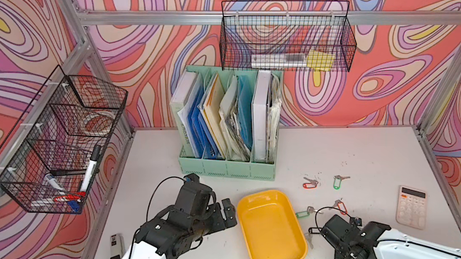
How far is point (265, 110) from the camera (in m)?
0.934
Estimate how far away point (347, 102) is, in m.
1.180
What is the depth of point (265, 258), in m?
0.898
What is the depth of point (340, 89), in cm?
114.2
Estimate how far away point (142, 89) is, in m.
1.128
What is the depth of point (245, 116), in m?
0.990
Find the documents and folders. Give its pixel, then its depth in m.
(221, 117), 0.946 m
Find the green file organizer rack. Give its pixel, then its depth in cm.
(188, 164), 104.7 cm
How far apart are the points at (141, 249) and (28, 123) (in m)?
0.459
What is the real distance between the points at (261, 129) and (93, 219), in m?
0.631
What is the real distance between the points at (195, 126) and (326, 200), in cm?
48.4
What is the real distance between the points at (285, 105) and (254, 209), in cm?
43.7
